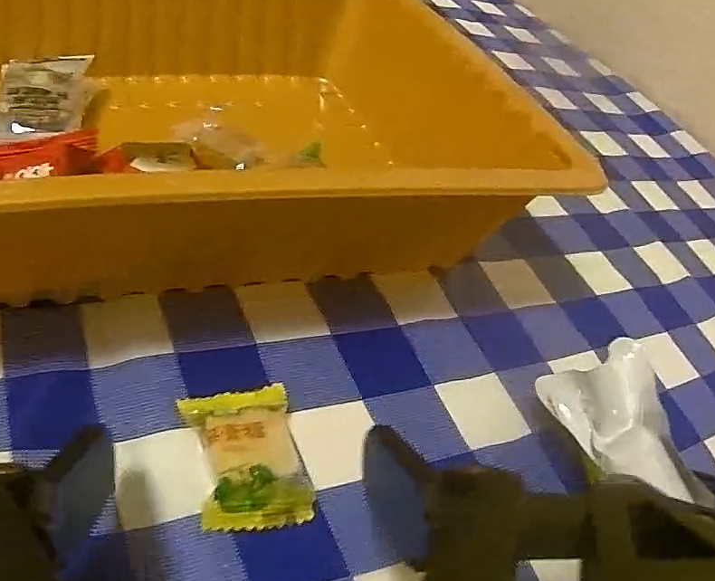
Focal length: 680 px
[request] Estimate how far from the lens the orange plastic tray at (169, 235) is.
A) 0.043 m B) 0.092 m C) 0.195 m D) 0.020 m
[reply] C) 0.195 m
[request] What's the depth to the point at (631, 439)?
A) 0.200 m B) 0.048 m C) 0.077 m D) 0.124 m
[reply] A) 0.200 m
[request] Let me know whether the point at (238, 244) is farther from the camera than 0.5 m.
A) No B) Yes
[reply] A) No
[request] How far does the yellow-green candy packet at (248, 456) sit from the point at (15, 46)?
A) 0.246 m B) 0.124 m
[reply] A) 0.246 m
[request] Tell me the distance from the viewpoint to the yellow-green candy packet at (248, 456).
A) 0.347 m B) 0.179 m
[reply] B) 0.179 m
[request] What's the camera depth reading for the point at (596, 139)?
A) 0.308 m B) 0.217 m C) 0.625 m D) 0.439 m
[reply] D) 0.439 m
